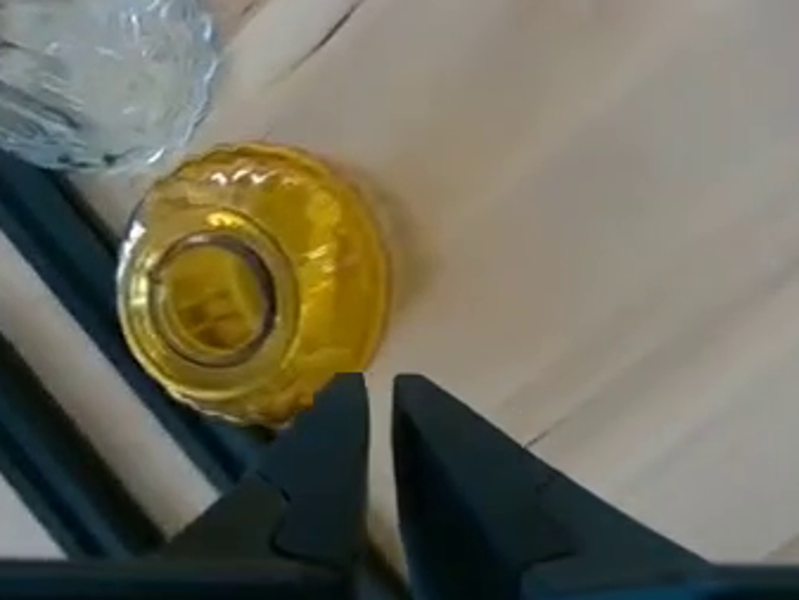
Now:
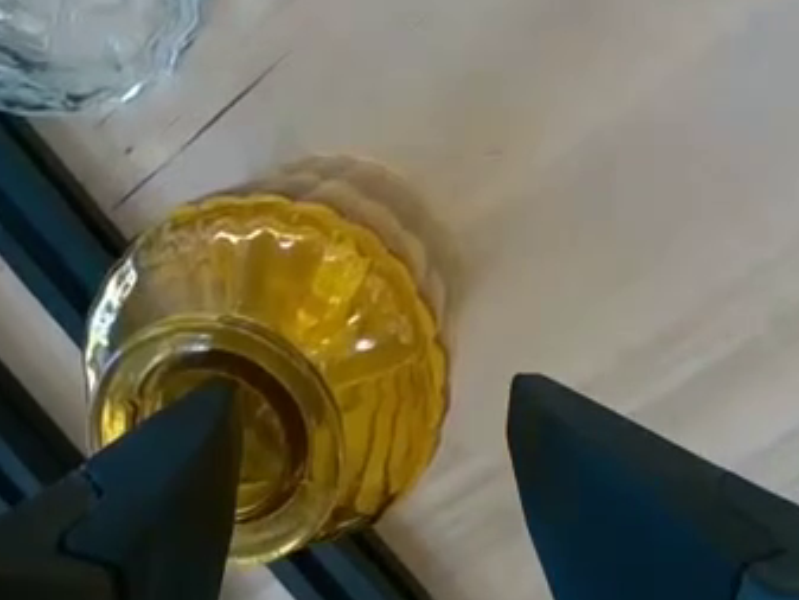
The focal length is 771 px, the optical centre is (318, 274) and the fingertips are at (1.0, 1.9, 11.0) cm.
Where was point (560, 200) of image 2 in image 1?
[498, 222]
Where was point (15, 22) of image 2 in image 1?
[69, 95]
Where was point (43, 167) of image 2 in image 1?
[85, 218]
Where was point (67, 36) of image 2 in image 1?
[108, 106]
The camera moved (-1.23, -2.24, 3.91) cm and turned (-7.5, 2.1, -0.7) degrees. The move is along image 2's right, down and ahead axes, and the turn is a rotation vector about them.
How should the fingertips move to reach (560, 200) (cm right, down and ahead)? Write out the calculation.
Match in image 1: (498, 222)
Lens distortion: small
With the camera's turn undone = (498, 222) rotated by (7.5, -2.1, 0.7) degrees = (473, 122)
Shift in x = 473 - 560 = -87 px
Pixels from centre = 473 - 318 = 155 px
Depth = (focal length * move right - pixels from centre * move ahead) / shift = (771 * (-1.23) - 155 * 3.91) / (-87) = (-948.33 - 606.05) / (-87) = -1554.38 / (-87) = 17.9 cm
Right of the camera = (x - centre x) * depth / focal length = (560 - 318) * 17.9 / 771 = 5.6 cm
Down from the camera = (y - centre y) * depth / focal length = (200 - 274) * 17.9 / 771 = -1.7 cm
From the fingertips = (right, down, depth) - fingertips = (5.6, -1.7, 17.9) - (1.0, 1.9, 11.0) = (4.6, -3.6, 6.9) cm
Would the fingertips close on that exact spot? no
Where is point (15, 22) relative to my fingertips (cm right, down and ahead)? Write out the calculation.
Match in image 1: (69, 95)
Lens distortion: small
With the camera's turn undone = (69, 95) rotated by (7.5, -2.1, 0.7) degrees = (29, -22)
Shift in y = -22 - 22 = -44 px
Pixels from centre = -22 - 274 = -296 px
Depth = (focal length * move down - pixels from centre * move ahead) / shift = (771 * (-2.24) - (-296) * 3.91) / (-44) = (-1727.04 - (-1157.36)) / (-44) = -569.68 / (-44) = 12.9 cm
Right of the camera = (x - centre x) * depth / focal length = (15 - 318) * 12.9 / 771 = -5.1 cm
Down from the camera = (y - centre y) * depth / focal length = (22 - 274) * 12.9 / 771 = -4.2 cm
From the fingertips = (right, down, depth) - fingertips = (-5.1, -4.2, 12.9) - (1.0, 1.9, 11.0) = (-6.1, -6.1, 1.9) cm
Would the fingertips close on that exact spot? no
